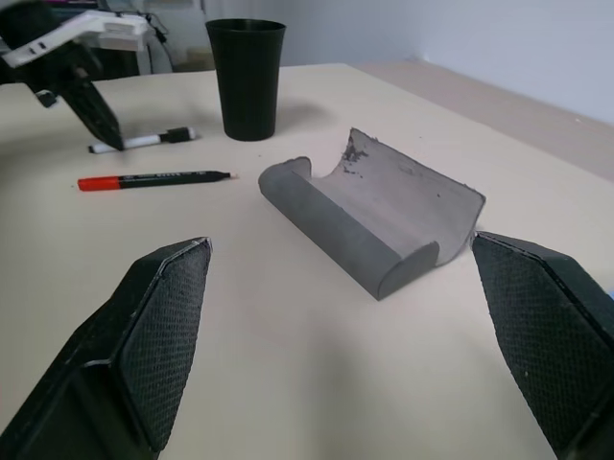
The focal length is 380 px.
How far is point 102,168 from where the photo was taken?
36.2cm

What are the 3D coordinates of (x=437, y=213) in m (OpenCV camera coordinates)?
(0.107, -0.014, 0.301)

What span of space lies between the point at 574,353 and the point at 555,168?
1.417 feet

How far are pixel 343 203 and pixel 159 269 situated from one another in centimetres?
26.5

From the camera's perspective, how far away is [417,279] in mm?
256

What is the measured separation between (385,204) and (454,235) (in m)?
0.065

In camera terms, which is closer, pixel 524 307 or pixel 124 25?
pixel 524 307

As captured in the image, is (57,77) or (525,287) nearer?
(525,287)

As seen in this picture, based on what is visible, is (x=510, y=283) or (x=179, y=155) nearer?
(x=510, y=283)

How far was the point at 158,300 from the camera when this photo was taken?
0.224ft

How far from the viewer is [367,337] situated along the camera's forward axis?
0.214 meters

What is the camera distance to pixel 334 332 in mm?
217

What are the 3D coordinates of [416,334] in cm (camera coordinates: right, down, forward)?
(6.5, 6.1, 21.8)

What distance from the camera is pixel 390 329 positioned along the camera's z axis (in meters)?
0.220

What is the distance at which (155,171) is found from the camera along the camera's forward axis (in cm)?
36.2

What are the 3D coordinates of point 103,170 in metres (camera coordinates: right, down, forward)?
(-0.194, -0.058, 0.360)

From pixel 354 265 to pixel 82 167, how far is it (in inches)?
11.19

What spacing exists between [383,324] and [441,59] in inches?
27.78

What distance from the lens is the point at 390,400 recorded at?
0.600ft

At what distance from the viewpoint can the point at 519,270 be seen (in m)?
0.078
